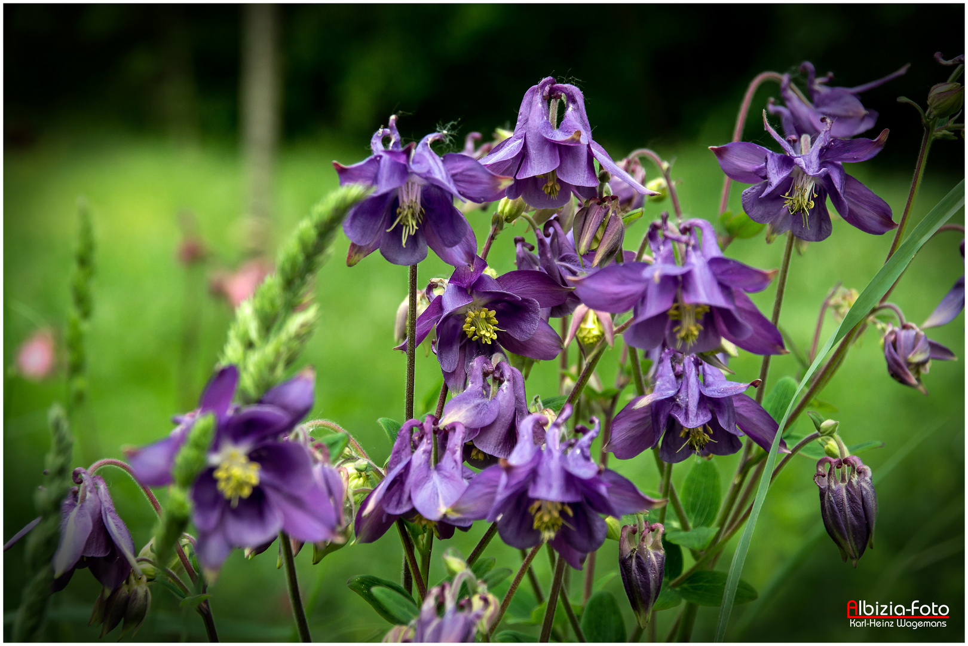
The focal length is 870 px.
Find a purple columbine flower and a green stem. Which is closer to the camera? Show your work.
Purple columbine flower: pixel (553, 493), depth: about 18.1 cm
Green stem: pixel (411, 342), depth: about 21.7 cm
Compare the depths: 18.1 < 21.7
Answer: purple columbine flower
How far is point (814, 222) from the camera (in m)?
0.248
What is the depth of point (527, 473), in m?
0.186
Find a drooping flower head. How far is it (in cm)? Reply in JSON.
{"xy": [685, 295], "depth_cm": 19.5}
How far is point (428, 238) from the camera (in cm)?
22.0
